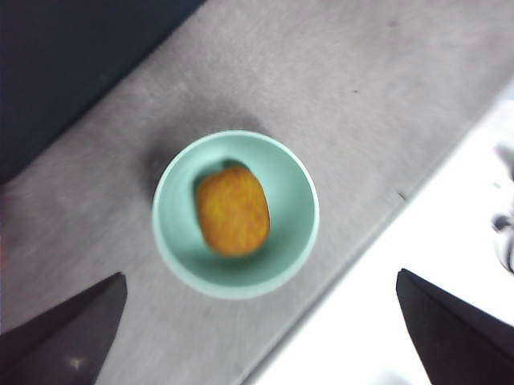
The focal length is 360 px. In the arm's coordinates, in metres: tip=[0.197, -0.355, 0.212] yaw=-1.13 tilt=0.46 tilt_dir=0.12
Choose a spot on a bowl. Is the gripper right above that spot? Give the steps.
Bowl: at (173, 241)
Where the gripper would land: (232, 247)
Gap right in the image ≈ -0.044 m
Gap up in the image ≈ 0.005 m
Image right, in the arm's axes = (cos(yaw), sin(yaw)) = (cos(-1.13), sin(-1.13)) = (0.427, -0.904)
Image up, in the arm's axes = (-sin(yaw), cos(yaw)) = (0.904, 0.427)
Move = gap right × image right + gap up × image up = -0.044 × (0.427, -0.904) + 0.005 × (0.904, 0.427) = (-0.014, 0.042) m
New position = tip + move = (0.197, -0.355) + (-0.014, 0.042) = (0.183, -0.313) m
Distance to move = √((-0.014)² + 0.042²) = 0.044 m
Lined up (within 0.02 m)? 0.044 ≥ 0.02, so no
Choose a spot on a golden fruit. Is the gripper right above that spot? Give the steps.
Golden fruit: at (232, 210)
Where the gripper would land: (232, 247)
Gap right in the image ≈ -0.001 m
Gap up in the image ≈ 0.028 m
Image right, in the arm's axes = (cos(yaw), sin(yaw)) = (cos(-1.13), sin(-1.13)) = (0.427, -0.904)
Image up, in the arm's axes = (-sin(yaw), cos(yaw)) = (0.904, 0.427)
Move = gap right × image right + gap up × image up = -0.001 × (0.427, -0.904) + 0.028 × (0.904, 0.427) = (0.025, 0.013) m
New position = tip + move = (0.197, -0.355) + (0.025, 0.013) = (0.222, -0.342) m
Distance to move = √(0.025² + 0.013²) = 0.028 m
Lined up (within 0.02 m)? 0.028 ≥ 0.02, so no
